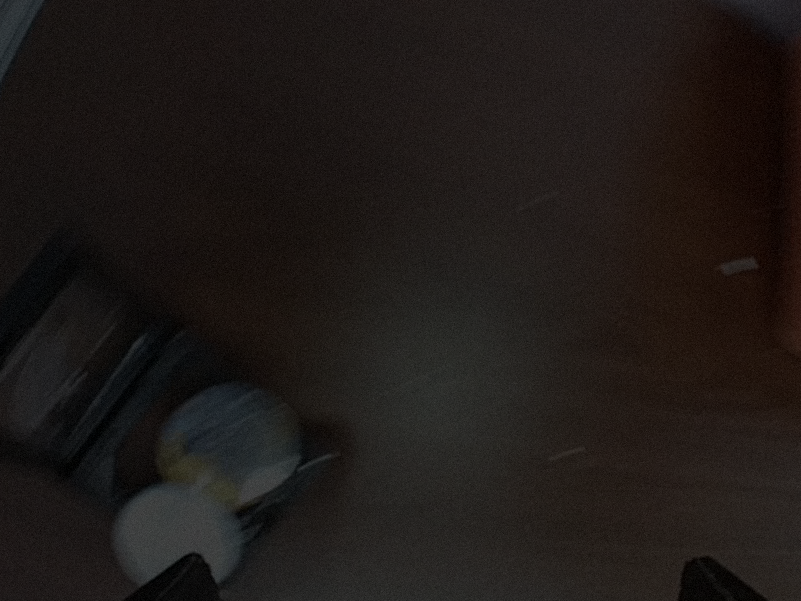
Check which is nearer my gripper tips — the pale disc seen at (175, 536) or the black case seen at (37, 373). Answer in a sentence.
From the fingertips, the nearer of the pale disc seen at (175, 536) and the black case seen at (37, 373) is the pale disc.
